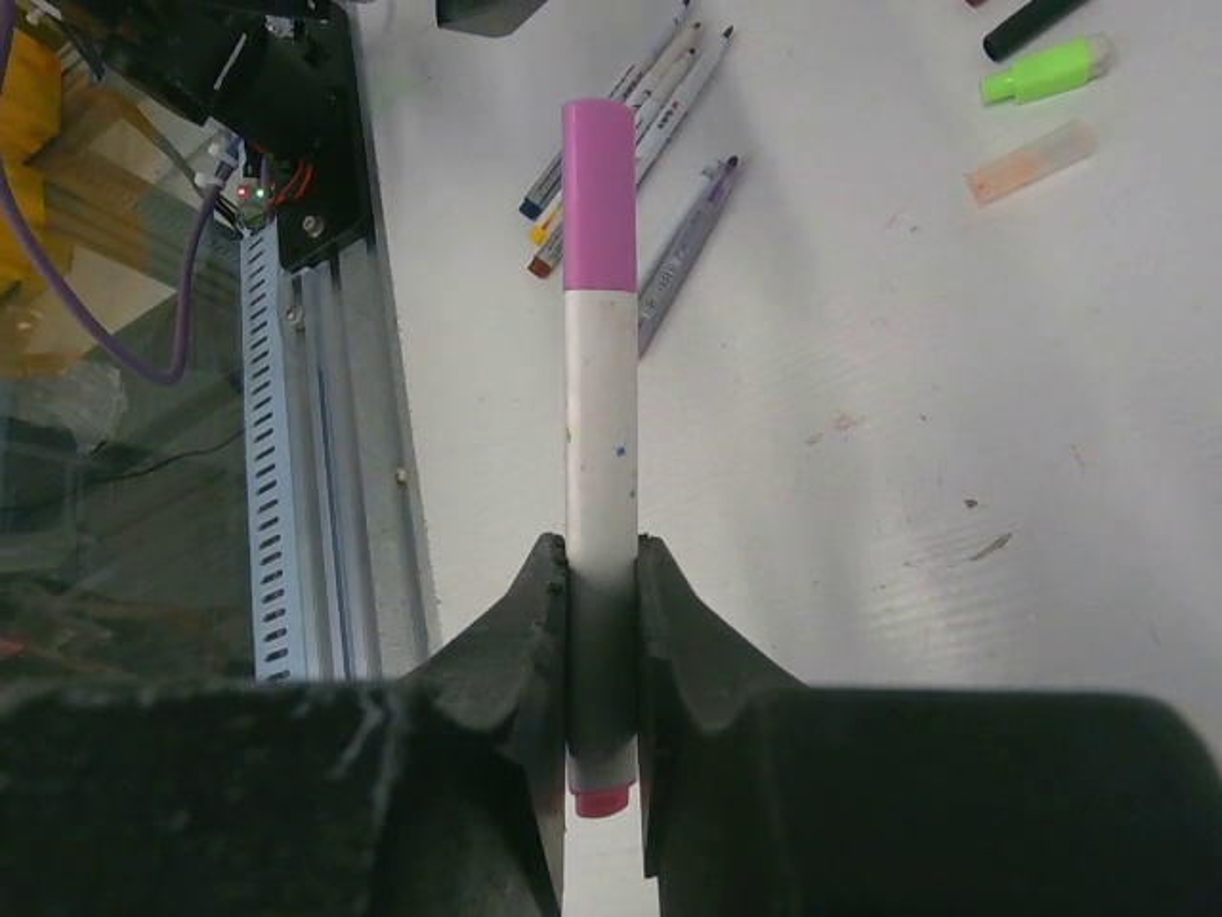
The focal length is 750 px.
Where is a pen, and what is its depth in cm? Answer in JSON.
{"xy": [598, 421], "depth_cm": 12.3}
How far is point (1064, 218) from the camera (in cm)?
26.4
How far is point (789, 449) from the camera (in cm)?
29.0
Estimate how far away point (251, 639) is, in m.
0.412
